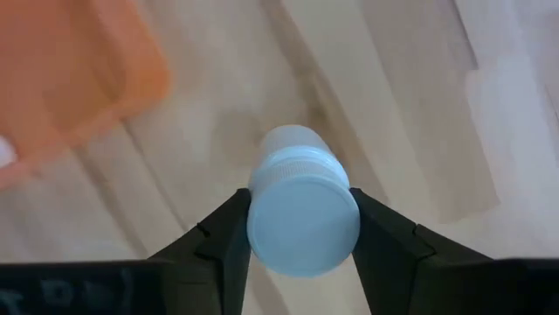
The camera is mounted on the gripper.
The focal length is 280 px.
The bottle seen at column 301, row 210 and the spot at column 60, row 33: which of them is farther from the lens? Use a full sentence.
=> Ranking the bottle seen at column 301, row 210 and the spot at column 60, row 33 by depth, the farther comes out as the spot at column 60, row 33.
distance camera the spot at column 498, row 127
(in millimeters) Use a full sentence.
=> The distance between the lens and the spot at column 498, row 127 is 191 mm.
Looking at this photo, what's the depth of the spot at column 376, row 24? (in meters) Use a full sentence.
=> The spot at column 376, row 24 is at a depth of 0.179 m.
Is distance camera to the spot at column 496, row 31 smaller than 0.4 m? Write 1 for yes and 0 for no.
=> 1
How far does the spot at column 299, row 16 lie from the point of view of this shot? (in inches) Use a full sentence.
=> From the lens, the spot at column 299, row 16 is about 7.1 in away.
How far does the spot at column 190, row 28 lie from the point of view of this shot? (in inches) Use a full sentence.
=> From the viewpoint of this photo, the spot at column 190, row 28 is 7.2 in away.
